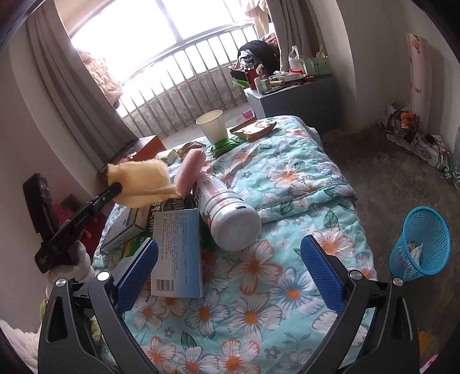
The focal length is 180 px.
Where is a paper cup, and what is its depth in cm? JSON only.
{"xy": [211, 122], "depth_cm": 42.2}
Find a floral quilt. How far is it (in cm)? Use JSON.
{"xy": [262, 317], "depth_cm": 17.0}
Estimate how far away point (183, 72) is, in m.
1.82
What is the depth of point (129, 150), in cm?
116.9
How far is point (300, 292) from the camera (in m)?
0.17
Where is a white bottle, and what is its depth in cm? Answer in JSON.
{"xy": [233, 222], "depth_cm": 20.6}
